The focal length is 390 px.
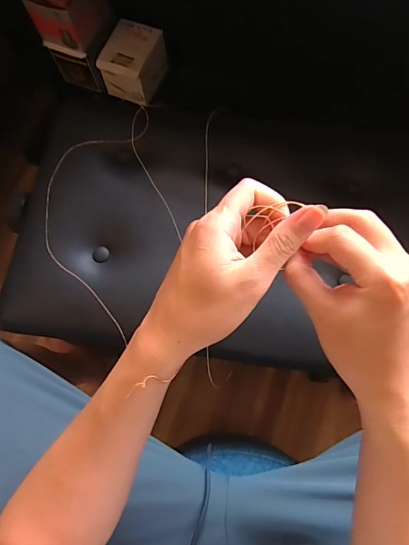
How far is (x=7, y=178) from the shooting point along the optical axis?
109.8 cm

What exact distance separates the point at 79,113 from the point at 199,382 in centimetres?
88.0

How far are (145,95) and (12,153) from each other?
0.411 meters

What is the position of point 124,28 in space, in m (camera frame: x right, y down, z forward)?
(-0.220, -0.670, 1.065)

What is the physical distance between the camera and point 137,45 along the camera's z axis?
1.049 m

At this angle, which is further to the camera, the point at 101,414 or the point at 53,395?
the point at 53,395

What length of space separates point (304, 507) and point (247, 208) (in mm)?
328

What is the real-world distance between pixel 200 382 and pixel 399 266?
77.3 centimetres

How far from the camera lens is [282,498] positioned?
0.408 meters

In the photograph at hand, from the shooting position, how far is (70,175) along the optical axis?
0.506m

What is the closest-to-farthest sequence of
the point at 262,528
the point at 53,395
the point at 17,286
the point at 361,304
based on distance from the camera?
the point at 361,304, the point at 262,528, the point at 53,395, the point at 17,286

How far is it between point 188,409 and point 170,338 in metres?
0.745

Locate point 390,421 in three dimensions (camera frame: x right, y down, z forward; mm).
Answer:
(123, 99, 254)

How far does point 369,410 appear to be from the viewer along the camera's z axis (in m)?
0.261

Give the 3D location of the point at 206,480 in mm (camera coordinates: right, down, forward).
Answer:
(2, 228, 422)

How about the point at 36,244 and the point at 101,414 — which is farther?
the point at 36,244

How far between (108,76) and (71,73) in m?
0.138

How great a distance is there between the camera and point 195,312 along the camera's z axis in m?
0.243

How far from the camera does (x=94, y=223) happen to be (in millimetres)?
502

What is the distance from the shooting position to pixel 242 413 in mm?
941

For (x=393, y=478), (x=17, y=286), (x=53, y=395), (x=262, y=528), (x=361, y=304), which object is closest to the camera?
(x=361, y=304)

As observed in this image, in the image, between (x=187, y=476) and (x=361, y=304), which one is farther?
(x=187, y=476)

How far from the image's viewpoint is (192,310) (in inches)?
9.58
